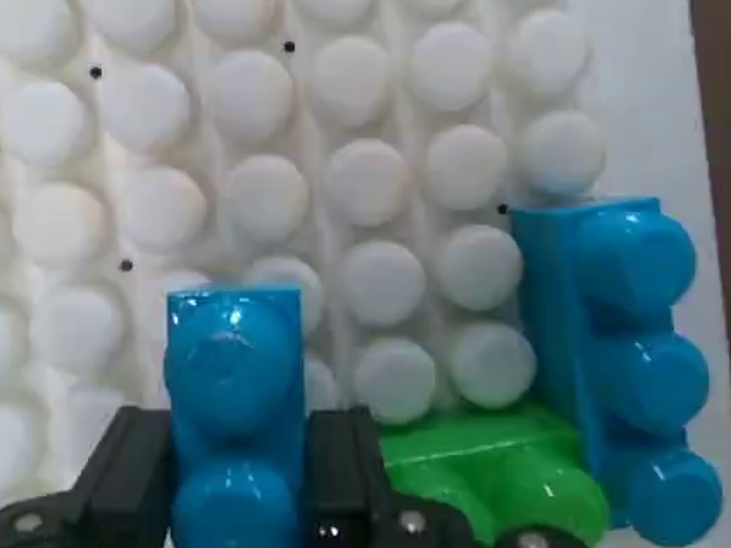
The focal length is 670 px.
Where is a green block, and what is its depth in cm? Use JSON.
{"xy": [488, 460], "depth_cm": 18.7}
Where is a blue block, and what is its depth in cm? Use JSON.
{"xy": [233, 454], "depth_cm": 12.6}
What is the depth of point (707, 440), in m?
0.237
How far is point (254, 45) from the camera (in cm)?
20.4
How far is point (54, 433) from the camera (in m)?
0.203
